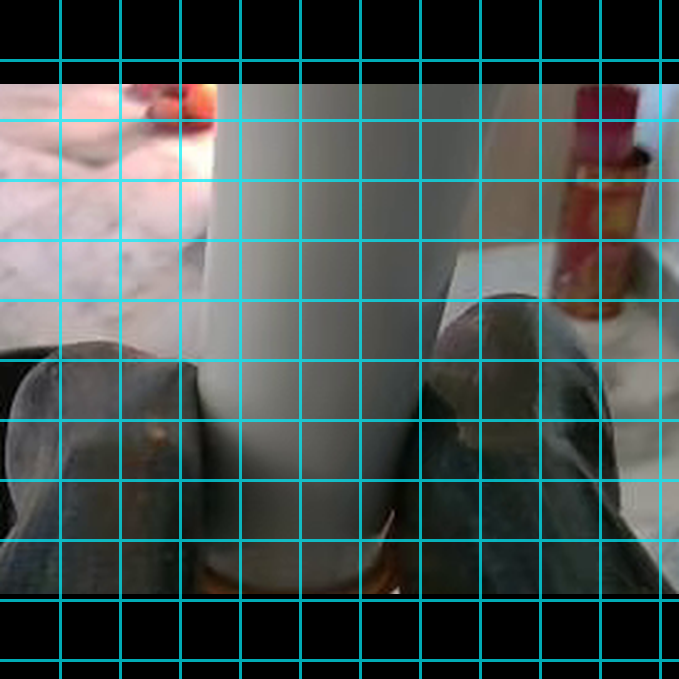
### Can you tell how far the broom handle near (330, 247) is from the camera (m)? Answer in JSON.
{"estimate_m": 0.076}

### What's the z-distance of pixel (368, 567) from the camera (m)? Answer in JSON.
{"estimate_m": 0.098}

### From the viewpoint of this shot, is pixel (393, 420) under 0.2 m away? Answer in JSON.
{"estimate": true}

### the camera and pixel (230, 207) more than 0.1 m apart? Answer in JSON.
{"estimate": false}

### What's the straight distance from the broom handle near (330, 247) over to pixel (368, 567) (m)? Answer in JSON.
{"estimate_m": 0.036}

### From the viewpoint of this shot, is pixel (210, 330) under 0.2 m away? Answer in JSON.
{"estimate": true}

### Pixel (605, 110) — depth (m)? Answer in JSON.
{"estimate_m": 1.308}

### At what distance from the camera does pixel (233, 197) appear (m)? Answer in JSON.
{"estimate_m": 0.078}

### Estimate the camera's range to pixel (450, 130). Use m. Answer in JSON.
{"estimate_m": 0.074}

